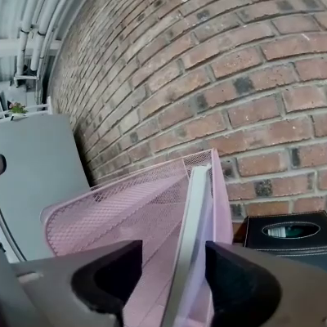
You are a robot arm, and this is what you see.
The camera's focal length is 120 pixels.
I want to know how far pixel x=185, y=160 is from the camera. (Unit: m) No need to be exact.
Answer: 0.33m
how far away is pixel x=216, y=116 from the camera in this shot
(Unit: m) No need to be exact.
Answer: 0.27m
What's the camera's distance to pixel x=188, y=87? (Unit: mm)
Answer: 291mm
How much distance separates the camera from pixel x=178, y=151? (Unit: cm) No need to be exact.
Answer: 35cm
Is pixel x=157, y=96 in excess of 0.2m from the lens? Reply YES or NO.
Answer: YES
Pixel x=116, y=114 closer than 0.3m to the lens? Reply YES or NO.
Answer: NO
